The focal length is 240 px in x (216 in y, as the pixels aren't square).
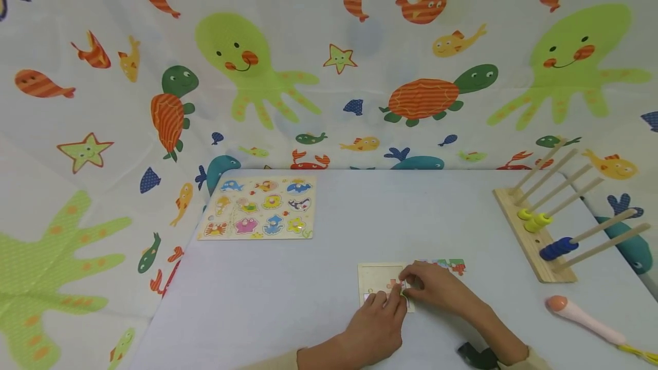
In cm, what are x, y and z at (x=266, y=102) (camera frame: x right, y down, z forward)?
(-15.8, -21.4, 55.8)

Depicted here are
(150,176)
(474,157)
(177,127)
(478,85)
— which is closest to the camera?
(150,176)

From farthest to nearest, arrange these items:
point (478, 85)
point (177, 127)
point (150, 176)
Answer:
point (177, 127) → point (478, 85) → point (150, 176)

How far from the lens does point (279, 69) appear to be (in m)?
0.491

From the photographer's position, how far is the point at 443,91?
1.679 ft

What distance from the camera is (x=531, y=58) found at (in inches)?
17.52

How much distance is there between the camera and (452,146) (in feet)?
2.127

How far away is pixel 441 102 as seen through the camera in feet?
1.760

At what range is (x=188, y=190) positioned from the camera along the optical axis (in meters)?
0.574

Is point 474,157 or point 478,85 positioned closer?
point 478,85

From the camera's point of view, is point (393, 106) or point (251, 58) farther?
point (393, 106)

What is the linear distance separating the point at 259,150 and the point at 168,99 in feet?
0.825

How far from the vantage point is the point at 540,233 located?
0.557m

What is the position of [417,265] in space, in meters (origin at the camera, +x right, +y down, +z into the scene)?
(0.169, 0.179, 0.487)

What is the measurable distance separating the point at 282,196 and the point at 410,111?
0.411 metres

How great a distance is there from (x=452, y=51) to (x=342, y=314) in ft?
1.970

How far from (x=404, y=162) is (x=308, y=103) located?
33.8cm

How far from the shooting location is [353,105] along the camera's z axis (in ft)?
1.787

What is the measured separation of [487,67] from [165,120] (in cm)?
66.8

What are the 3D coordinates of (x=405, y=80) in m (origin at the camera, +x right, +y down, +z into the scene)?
(0.143, -0.238, 0.489)

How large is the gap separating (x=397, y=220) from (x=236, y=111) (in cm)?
49.4

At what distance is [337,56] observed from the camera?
1.494 feet

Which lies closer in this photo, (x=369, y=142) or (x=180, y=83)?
(x=180, y=83)
